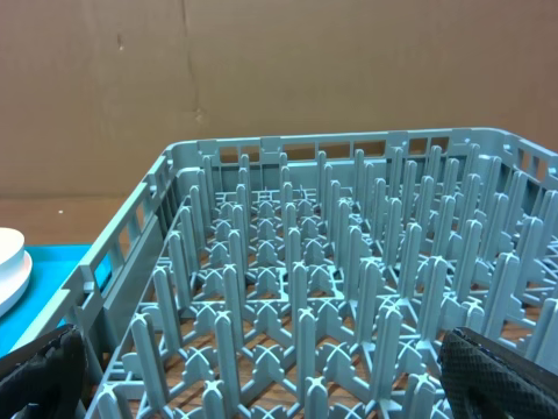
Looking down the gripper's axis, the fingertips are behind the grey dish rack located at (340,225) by 276 mm.
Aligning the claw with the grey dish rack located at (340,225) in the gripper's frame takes 78 mm to the right and 107 mm down.
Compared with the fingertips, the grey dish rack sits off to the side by 78 mm to the right.
